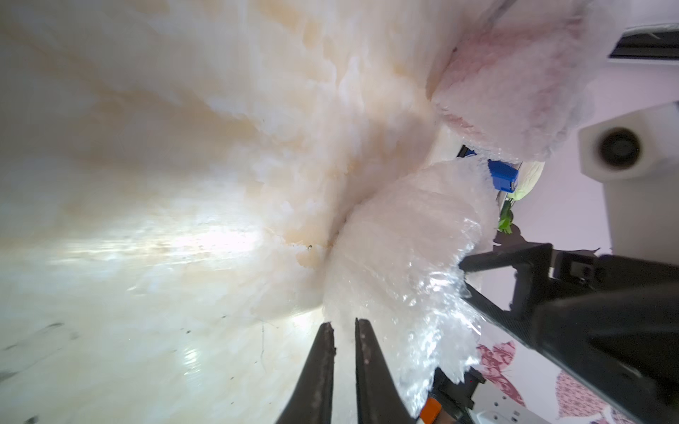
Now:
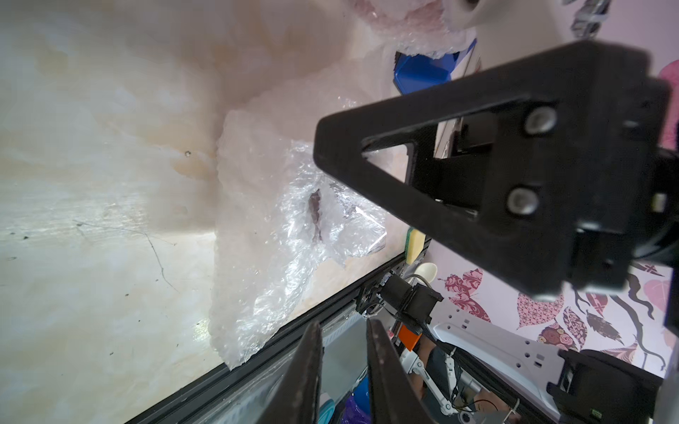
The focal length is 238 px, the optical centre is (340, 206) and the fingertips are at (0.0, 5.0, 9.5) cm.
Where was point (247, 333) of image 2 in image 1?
out of view
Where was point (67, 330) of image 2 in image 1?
[181, 414]
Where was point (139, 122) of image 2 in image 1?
[288, 226]
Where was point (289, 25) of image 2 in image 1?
[399, 138]
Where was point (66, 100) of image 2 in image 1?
[251, 216]
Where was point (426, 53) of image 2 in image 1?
[506, 160]
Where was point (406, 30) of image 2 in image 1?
[495, 144]
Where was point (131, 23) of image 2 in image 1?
[305, 153]
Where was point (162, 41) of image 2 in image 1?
[319, 162]
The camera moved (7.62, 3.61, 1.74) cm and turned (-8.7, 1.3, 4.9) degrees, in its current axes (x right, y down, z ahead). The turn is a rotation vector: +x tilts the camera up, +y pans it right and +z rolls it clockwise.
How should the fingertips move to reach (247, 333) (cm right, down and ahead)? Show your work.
Match in image 1: out of view, so can't triangulate
Estimated depth: about 14.0 cm
Right of the camera: about -5.5 cm
Down from the camera: about 7.0 cm
From the fingertips = (right, down, depth) - fingertips = (-5.5, 7.0, 14.0) - (0.0, 5.0, 9.5) = (-5.5, 2.0, 4.5) cm
Between the fingers? no
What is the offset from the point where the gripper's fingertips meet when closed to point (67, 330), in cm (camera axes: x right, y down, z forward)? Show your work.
Match in image 1: (181, 414)
Lens distortion: small
With the camera's turn undone = (181, 414) rotated by (8.7, -1.3, -4.9) degrees = (207, 371)
Parallax in x = 207 - 67 = 140 px
Pixels from centre = 207 - 340 = -133 px
Depth = (focal length * move right - pixels from centre * move ahead) / parallax = (238 * 7.62 - (-133) * 1.74) / 140 = (1813.56 - (-231.42)) / 140 = 2044.98 / 140 = 14.6 cm
Right of the camera: about -16.8 cm
Down from the camera: about 7.2 cm
From the fingertips = (right, down, depth) - fingertips = (-16.8, 7.2, 14.6) - (0.0, 5.0, 9.5) = (-16.8, 2.2, 5.1) cm
Between the fingers? no
